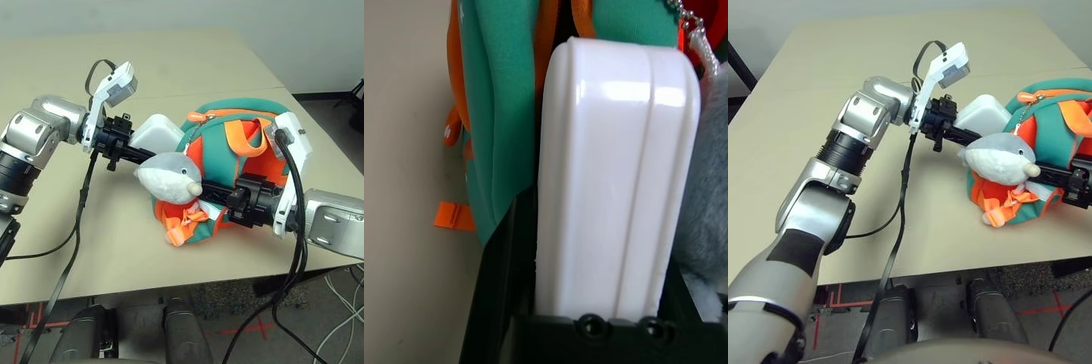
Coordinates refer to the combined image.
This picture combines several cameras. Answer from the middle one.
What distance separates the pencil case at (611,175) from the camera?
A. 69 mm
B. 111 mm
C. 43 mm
A. 69 mm
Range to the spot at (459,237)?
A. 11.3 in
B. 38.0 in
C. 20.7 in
A. 11.3 in
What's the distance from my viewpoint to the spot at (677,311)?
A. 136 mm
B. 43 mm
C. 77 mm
C. 77 mm
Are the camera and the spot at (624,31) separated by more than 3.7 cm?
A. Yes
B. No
A. Yes
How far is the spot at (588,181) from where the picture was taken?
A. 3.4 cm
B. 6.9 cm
B. 6.9 cm
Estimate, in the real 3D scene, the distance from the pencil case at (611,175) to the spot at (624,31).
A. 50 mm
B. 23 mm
A. 50 mm
